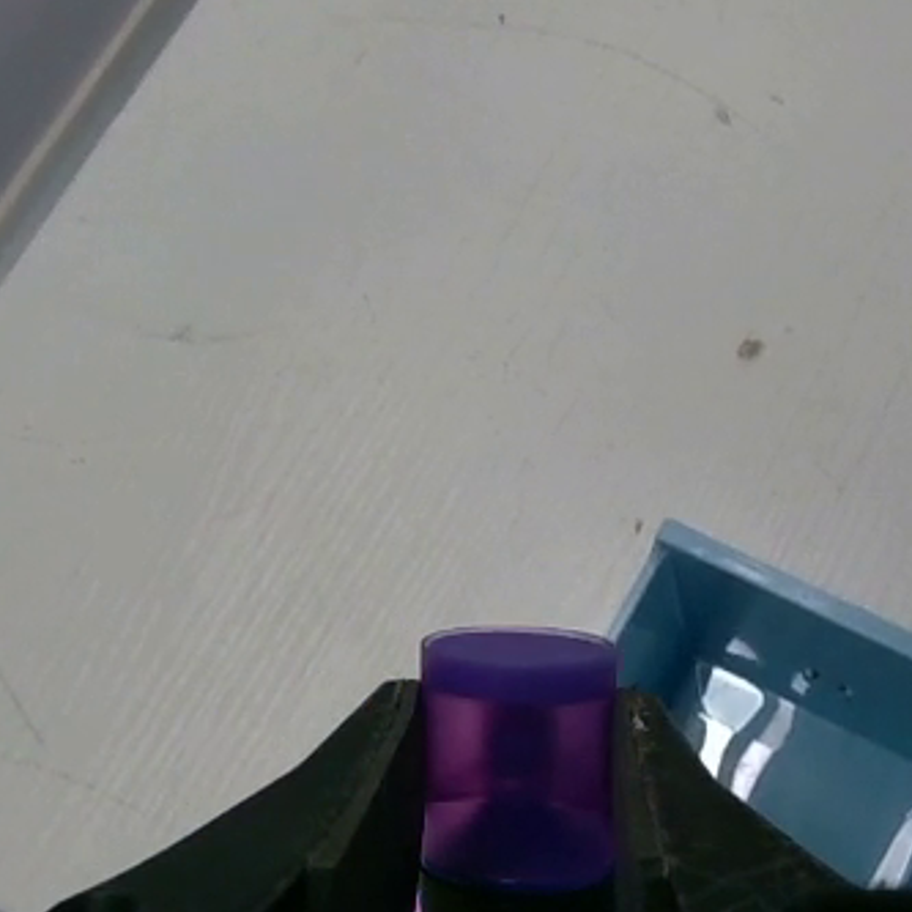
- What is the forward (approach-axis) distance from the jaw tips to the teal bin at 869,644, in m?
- 0.026 meters
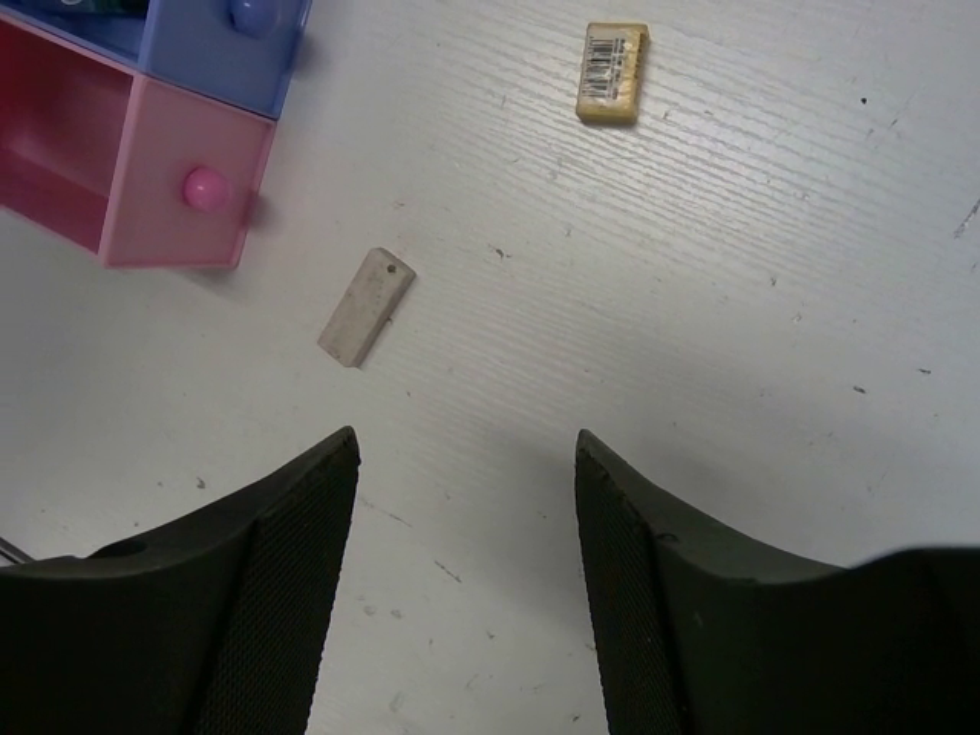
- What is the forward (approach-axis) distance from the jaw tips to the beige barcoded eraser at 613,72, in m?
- 0.145 meters
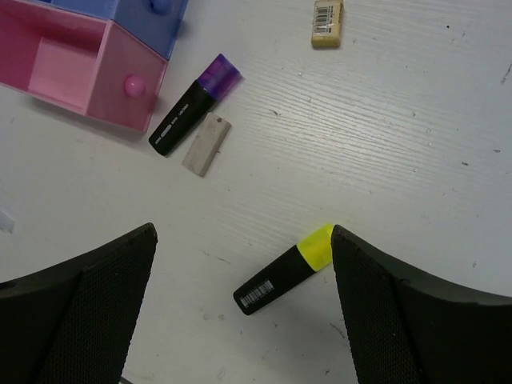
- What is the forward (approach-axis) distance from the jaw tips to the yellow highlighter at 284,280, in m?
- 0.026 meters
